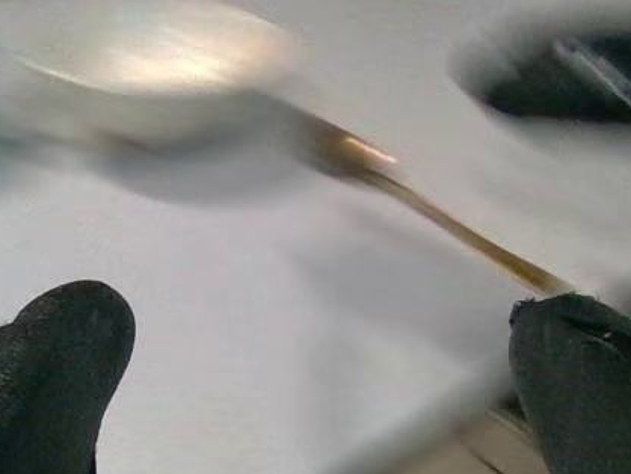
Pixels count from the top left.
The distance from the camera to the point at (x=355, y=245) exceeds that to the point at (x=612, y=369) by 246 mm.
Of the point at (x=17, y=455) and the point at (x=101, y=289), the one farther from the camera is the point at (x=101, y=289).
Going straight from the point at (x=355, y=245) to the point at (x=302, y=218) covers 35 mm.
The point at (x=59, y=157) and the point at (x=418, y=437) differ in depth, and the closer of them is the point at (x=418, y=437).
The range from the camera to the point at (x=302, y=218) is 338 mm.
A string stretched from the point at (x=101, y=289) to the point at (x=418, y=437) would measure 176 mm.
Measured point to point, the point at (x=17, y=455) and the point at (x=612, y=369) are 69 mm apart.
